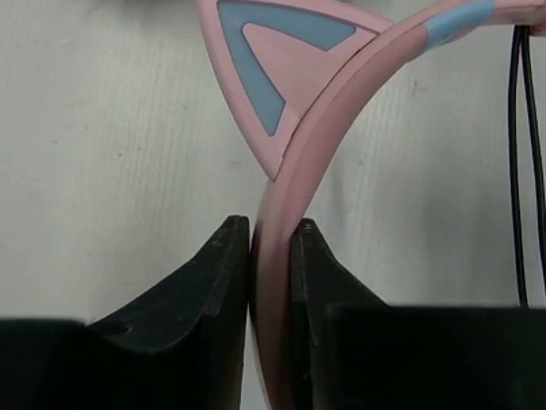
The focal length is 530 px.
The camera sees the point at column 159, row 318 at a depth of 0.083m.
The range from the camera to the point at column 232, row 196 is 0.265m.
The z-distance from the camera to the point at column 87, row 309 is 0.251m.
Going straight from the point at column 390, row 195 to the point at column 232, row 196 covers 0.083m.
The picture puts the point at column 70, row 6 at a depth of 0.259m.
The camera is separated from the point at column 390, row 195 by 0.279m.
